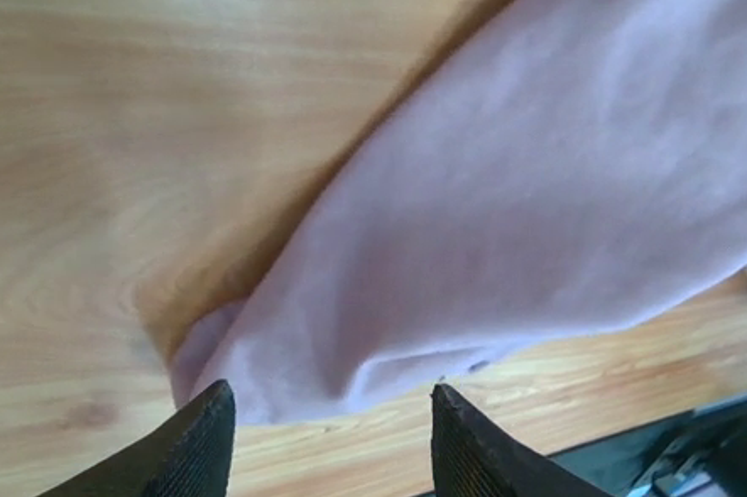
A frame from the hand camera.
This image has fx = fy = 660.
how far forward must the claw go to be level with the pink cloth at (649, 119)
Round it. It's 8 centimetres.
Find the left/right offset of the pink cloth relative to the tips of the gripper. Round it. Something like 9 centimetres right.
